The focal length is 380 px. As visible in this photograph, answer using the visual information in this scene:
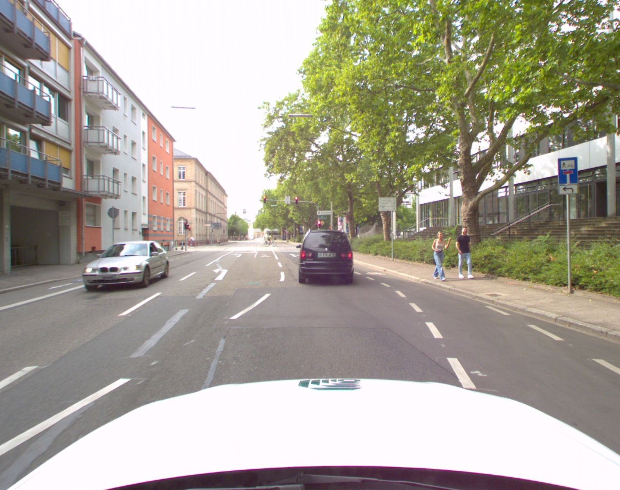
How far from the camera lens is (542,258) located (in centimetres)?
1092

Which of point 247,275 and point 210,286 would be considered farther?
point 247,275

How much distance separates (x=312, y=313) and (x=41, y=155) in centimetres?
1735

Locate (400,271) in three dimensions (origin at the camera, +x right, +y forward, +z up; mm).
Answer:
(3792, 15656, -1059)

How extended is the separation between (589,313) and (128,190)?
96.9 feet

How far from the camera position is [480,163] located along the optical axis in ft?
49.3

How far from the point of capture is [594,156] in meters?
22.7

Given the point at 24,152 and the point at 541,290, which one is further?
the point at 24,152

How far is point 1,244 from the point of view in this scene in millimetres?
15433

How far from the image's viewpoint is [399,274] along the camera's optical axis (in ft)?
49.7

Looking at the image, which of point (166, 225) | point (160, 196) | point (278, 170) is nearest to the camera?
point (278, 170)

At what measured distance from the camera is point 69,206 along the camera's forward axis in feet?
67.6

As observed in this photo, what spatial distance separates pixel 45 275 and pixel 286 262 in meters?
11.0

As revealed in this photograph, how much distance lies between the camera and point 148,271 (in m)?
12.1

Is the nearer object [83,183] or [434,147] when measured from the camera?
[434,147]

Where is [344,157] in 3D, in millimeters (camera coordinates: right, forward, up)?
(3272, 34481, 7915)

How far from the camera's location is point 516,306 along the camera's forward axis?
808cm

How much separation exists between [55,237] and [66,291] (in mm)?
10993

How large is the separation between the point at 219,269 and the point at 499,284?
37.6 ft

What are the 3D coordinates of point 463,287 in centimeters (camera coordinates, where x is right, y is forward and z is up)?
(443, 1077, -119)

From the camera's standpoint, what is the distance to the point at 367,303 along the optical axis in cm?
858

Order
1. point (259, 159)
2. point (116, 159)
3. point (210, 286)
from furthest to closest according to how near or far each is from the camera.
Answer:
point (259, 159) → point (116, 159) → point (210, 286)

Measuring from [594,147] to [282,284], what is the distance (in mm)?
22490
